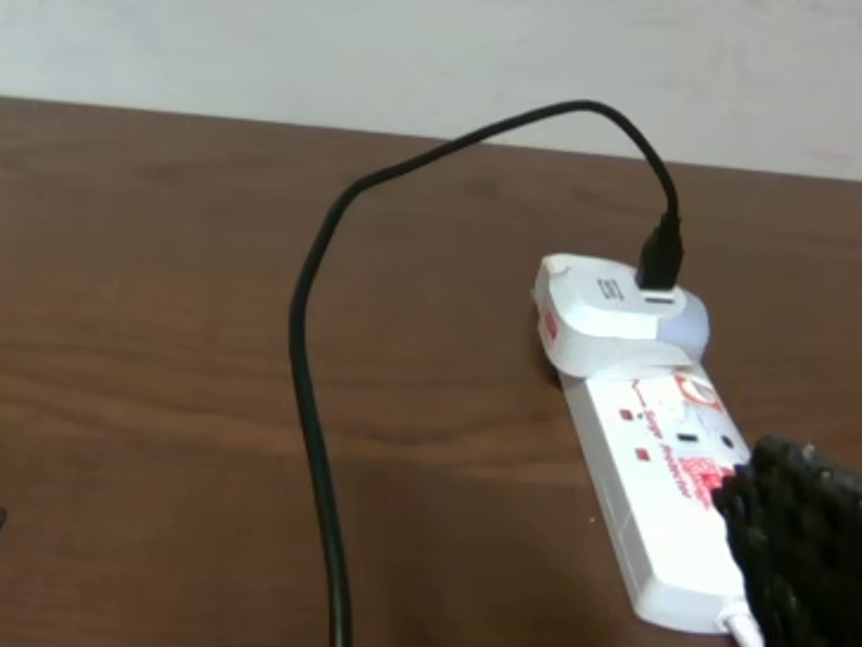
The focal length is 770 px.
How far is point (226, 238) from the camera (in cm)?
46.8
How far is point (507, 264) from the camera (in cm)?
46.7
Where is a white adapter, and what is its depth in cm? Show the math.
Position in the image: (621, 332)
Edges: (593, 477), (739, 434)
Apparent size = √((739 − 593)² + (477 − 434)²) = 152 px
True size ≈ 6.7 cm
Depth = focal length × true size / apparent size = 770 × 6.7 / 152 = 33.9 cm
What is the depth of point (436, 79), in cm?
60.7
